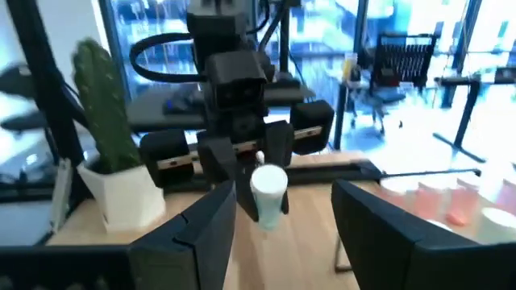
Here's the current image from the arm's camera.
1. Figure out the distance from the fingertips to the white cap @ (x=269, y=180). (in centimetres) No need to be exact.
8
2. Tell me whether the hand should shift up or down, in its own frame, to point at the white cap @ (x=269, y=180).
down
